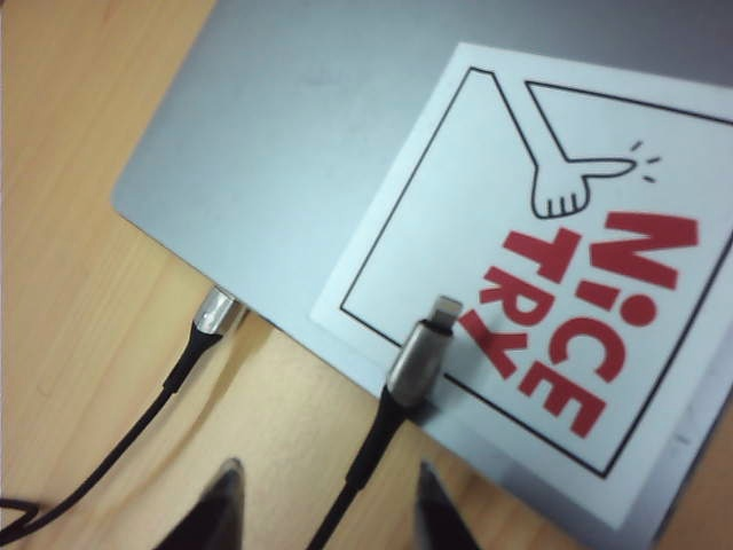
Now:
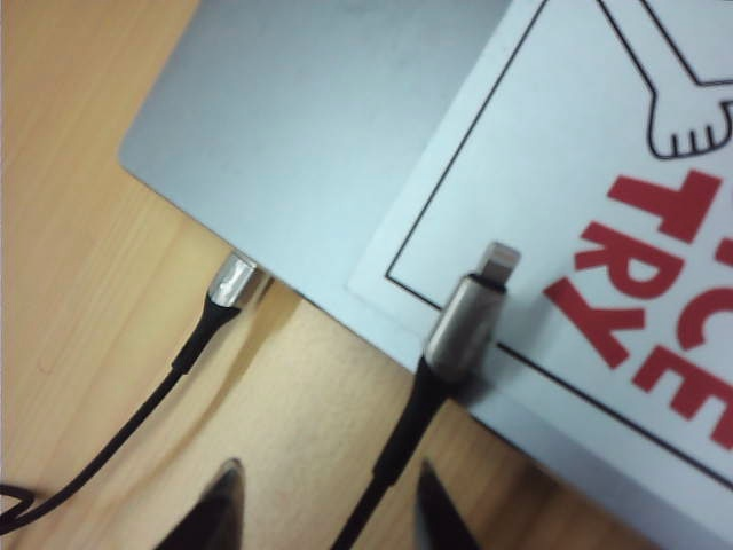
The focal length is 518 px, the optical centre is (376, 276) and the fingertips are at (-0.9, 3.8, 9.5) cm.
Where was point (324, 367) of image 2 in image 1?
[295, 383]
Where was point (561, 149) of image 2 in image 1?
[470, 208]
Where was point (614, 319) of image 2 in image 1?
[506, 341]
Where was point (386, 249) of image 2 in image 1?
[340, 286]
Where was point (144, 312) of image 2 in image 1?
[136, 338]
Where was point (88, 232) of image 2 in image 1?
[83, 264]
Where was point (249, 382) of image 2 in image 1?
[231, 397]
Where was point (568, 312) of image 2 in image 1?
[474, 336]
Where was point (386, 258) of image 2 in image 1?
[340, 293]
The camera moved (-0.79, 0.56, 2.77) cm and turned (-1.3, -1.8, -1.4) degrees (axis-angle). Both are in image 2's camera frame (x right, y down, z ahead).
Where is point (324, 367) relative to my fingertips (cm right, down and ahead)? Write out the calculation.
In image 1: (295, 383)
Lens distortion: small
Without the rotation = (295, 383) rotated by (1.3, 1.8, 1.4) degrees = (309, 369)
Disparity in x = 309 − 324 = -15 px
Pixels from centre = 309 − 376 = -67 px
Depth = (focal length × move right − pixels from centre × move ahead) / disparity = (518 × (-0.79) − (-67) × 2.77) / (-15) = (-409.22 − (-185.59)) / (-15) = -223.63 / (-15) = 14.9 cm
Right of the camera = (x − centre x) × depth / focal length = (324 − 376) × 14.9 / 518 = -1.5 cm
Down from the camera = (y − centre y) × depth / focal length = (367 − 276) × 14.9 / 518 = 2.6 cm
From the fingertips = (right, down, depth) − fingertips = (-1.5, 2.6, 14.9) − (-0.9, 3.8, 9.5) = (-0.6, -1.2, 5.4) cm
Between the fingers? no
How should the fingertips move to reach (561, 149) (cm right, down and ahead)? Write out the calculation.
In image 1: (470, 208)
Lens distortion: small
Without the rotation = (470, 208) rotated by (1.3, 1.8, 1.4) degrees = (489, 198)
Disparity in x = 489 − 561 = -72 px
Pixels from centre = 489 − 376 = 113 px
Depth = (focal length × move right − pixels from centre × move ahead) / disparity = (518 × (-0.79) − 113 × 2.77) / (-72) = (-409.22 − 313.01) / (-72) = -722.23 / (-72) = 10.0 cm
Right of the camera = (x − centre x) × depth / focal length = (561 − 376) × 10.0 / 518 = 3.6 cm
Down from the camera = (y − centre y) × depth / focal length = (149 − 276) × 10.0 / 518 = -2.5 cm
From the fingertips = (right, down, depth) − fingertips = (3.6, -2.5, 10.0) − (-0.9, 3.8, 9.5) = (4.5, -6.3, 0.5) cm
Between the fingers? no
